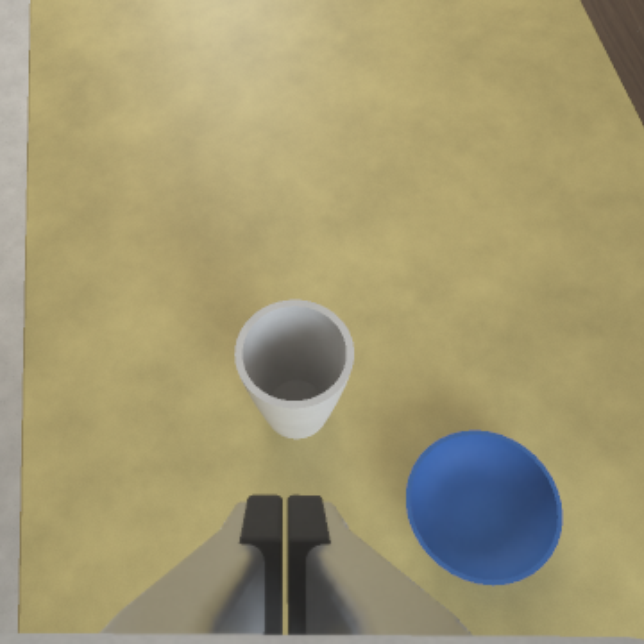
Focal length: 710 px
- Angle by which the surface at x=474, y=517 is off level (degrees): 0
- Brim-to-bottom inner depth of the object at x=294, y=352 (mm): 89
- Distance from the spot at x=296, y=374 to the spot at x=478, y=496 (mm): 145
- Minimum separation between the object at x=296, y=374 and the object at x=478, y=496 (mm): 62
